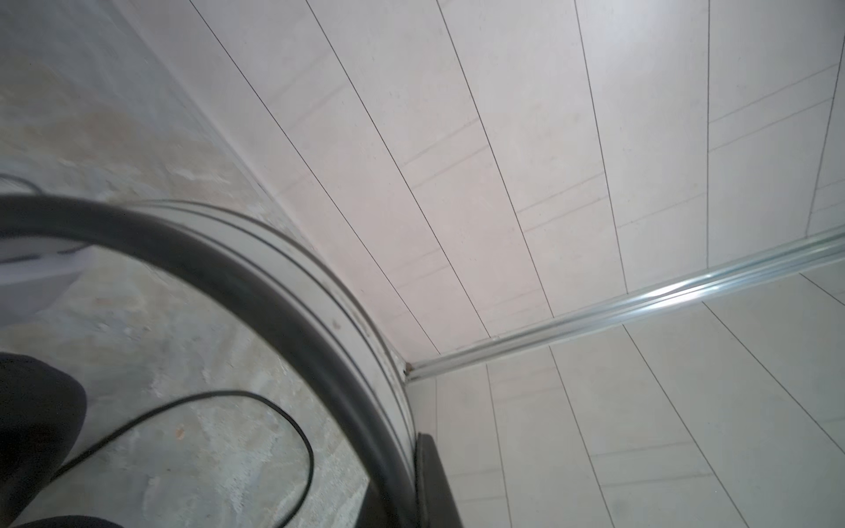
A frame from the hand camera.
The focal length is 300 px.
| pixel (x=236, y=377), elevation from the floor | 0.0 inches. |
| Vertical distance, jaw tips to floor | 10.1 inches. |
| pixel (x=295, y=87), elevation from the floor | 4.8 inches. |
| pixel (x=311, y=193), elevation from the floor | 1.8 inches. |
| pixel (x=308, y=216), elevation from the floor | 0.6 inches. |
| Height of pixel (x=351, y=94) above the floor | 7.2 inches. |
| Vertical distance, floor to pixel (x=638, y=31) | 20.1 inches. |
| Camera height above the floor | 12.2 inches. |
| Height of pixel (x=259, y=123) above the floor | 1.8 inches. |
